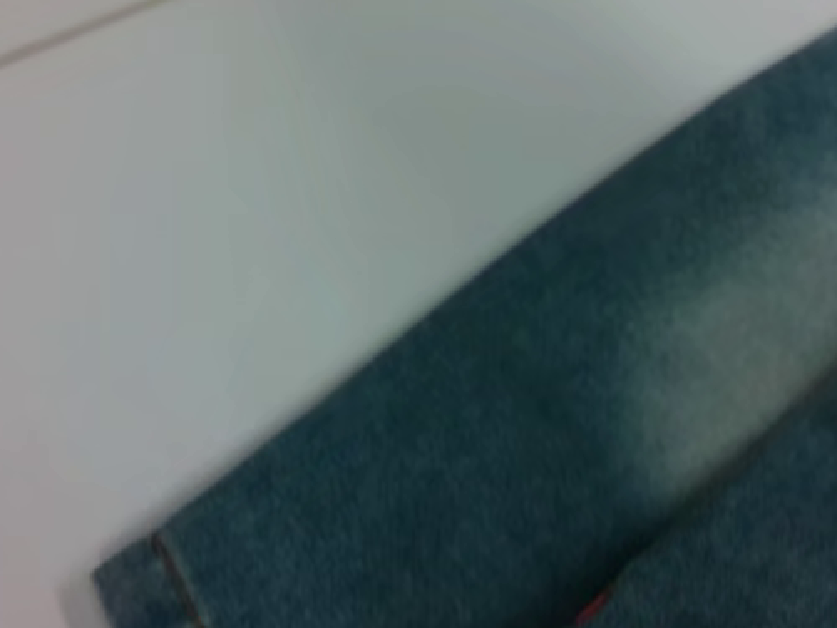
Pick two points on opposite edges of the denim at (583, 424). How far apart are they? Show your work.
True size ≈ 7.6 cm
Endpoints: (473, 281), (666, 530)
Size in pixels = √((666 − 473)² + (530 − 281)²) = 315 px
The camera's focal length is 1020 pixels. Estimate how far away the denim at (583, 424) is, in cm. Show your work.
Depth = focal length × true size / size in pixels = 1020 × 7.6 / 315 = 24.6 cm
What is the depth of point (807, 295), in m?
0.271
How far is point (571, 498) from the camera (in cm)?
24.0
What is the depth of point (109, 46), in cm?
29.5
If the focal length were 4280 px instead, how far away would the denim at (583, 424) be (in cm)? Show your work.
Depth = focal length × true size / size in pixels = 4280 × 7.6 / 315 = 103.3 cm
